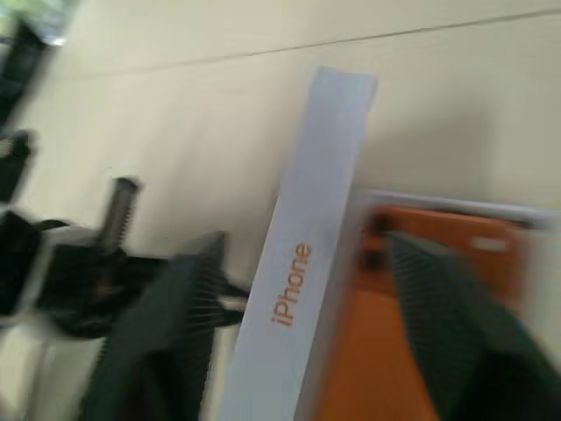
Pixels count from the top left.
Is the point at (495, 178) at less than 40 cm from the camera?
Yes.
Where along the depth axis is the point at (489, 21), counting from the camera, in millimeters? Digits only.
208
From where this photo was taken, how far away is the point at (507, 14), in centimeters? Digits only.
20.3
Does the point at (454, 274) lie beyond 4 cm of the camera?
Yes.
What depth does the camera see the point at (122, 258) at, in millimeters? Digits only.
179
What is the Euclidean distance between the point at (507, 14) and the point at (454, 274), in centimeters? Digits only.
21.1
